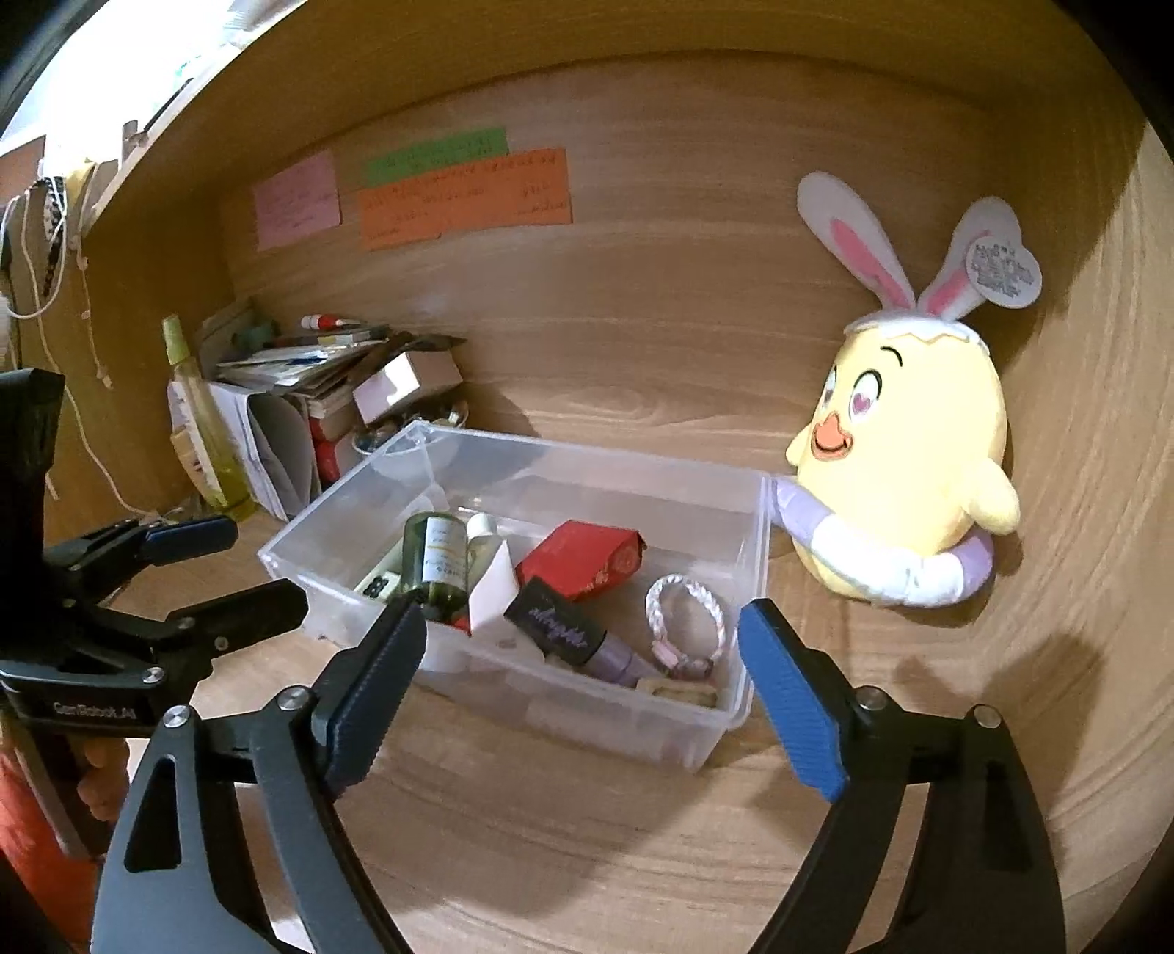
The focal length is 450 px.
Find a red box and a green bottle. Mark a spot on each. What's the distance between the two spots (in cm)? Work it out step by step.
Red box: at (580, 561), depth ≈ 26.3 cm
Green bottle: at (434, 581), depth ≈ 24.2 cm
Offset across the image ≈ 8.3 cm
Depth offset = 26.3 - 24.2 = 2.1 cm
Total distance = √(offset across the image² + depth offset²) = √(8.3² + 2.1²) = 8.6 cm
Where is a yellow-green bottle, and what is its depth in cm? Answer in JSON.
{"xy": [226, 478], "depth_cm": 35.9}
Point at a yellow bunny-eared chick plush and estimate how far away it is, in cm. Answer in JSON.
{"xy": [899, 452], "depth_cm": 18.5}
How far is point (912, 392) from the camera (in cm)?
18.0
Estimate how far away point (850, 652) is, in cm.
22.4
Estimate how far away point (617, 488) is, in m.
0.297
